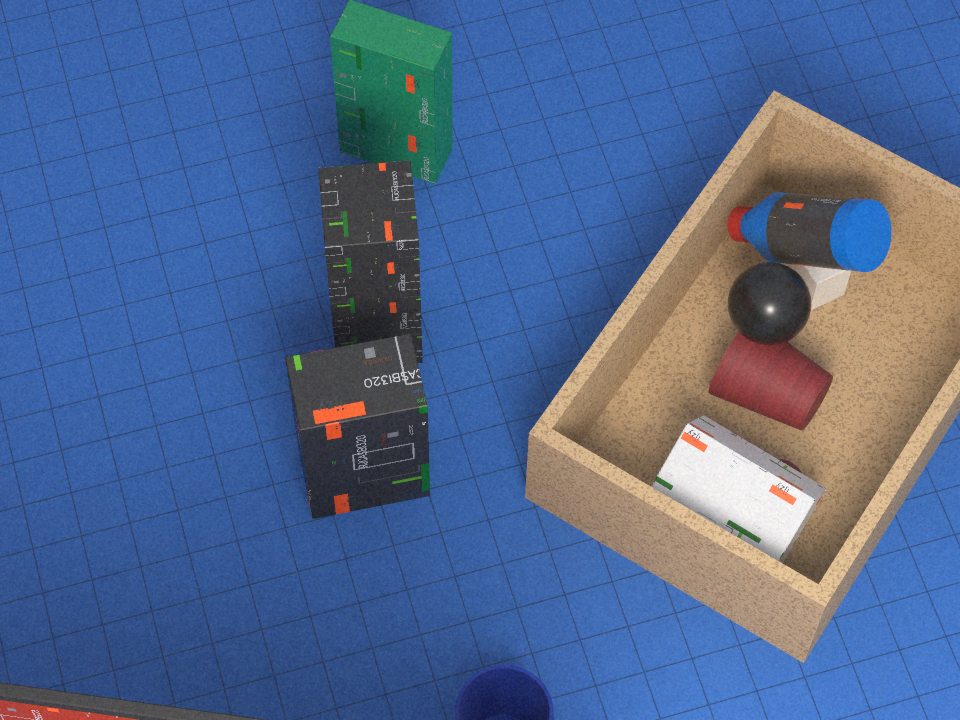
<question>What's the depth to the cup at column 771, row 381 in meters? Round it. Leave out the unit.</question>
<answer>1.8</answer>
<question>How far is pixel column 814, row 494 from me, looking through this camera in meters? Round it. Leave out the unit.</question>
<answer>1.8</answer>
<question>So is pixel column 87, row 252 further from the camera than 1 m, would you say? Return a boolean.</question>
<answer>True</answer>
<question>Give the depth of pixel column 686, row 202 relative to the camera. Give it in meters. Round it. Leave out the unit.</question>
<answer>2.0</answer>
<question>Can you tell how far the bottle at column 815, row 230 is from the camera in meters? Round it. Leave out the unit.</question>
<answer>1.8</answer>
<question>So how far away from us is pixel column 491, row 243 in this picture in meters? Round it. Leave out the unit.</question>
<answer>2.0</answer>
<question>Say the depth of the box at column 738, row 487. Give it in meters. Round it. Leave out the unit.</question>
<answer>1.8</answer>
